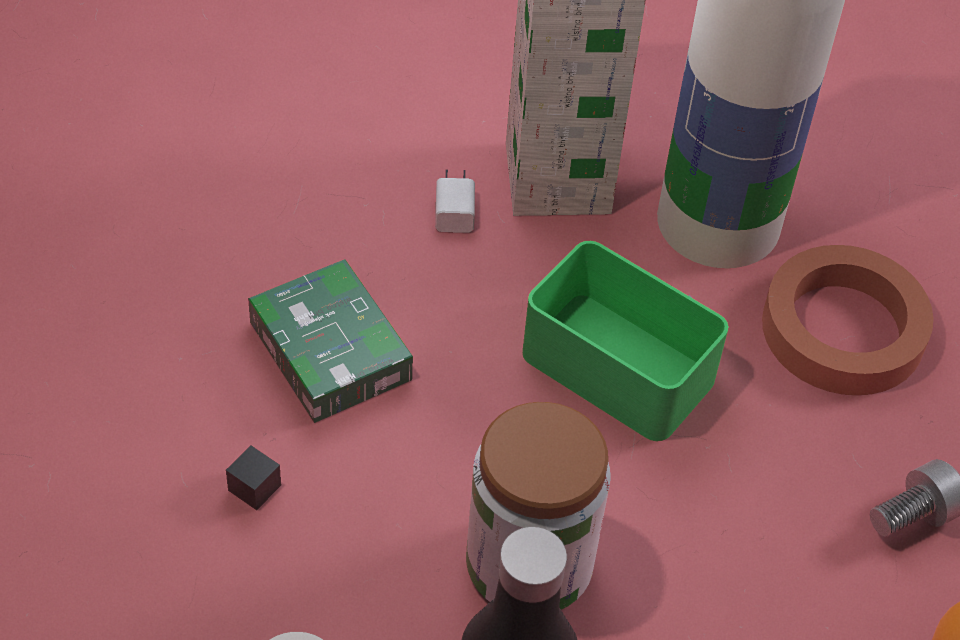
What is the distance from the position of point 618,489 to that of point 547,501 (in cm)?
16.0

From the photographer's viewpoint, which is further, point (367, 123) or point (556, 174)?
point (367, 123)

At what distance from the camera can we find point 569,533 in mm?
973

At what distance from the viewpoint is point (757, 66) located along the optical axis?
1075 millimetres

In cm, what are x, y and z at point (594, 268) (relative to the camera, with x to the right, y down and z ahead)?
(7.6, -3.4, 117.3)

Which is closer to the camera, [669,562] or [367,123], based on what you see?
[669,562]

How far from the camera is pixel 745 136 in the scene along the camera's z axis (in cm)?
112.2

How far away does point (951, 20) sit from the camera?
139.5 centimetres

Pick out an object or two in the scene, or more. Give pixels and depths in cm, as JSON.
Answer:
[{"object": "box", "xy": [330, 340], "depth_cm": 113.2}]

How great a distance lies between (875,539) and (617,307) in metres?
0.230

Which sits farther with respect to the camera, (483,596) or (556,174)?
(556,174)

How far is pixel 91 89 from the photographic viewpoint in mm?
1301

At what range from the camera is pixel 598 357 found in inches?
43.59

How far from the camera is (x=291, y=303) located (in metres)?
1.150

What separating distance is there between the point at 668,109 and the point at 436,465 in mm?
365

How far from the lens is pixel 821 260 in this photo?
1200 millimetres

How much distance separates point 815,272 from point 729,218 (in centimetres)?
7.2

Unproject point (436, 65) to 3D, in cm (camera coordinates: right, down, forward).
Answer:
(-3.3, -19.3, 133.5)
